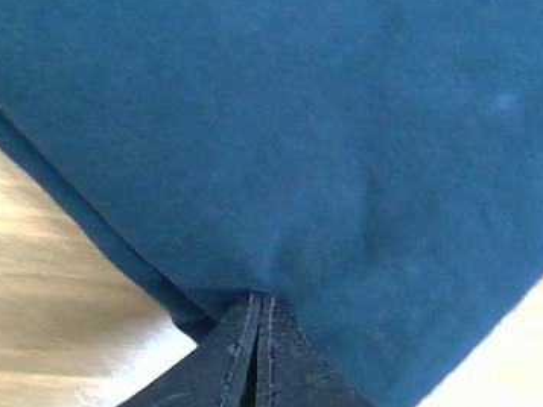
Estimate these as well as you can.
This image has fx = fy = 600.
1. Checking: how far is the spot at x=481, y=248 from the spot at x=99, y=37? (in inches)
~4.9 in
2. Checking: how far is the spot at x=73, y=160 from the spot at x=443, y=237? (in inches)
~4.2 in
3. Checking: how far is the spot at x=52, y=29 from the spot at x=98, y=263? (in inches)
~2.1 in
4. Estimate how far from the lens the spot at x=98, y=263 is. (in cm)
~14.4 cm
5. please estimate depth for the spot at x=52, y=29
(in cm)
~12.6 cm
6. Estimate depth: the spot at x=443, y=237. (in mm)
~177 mm
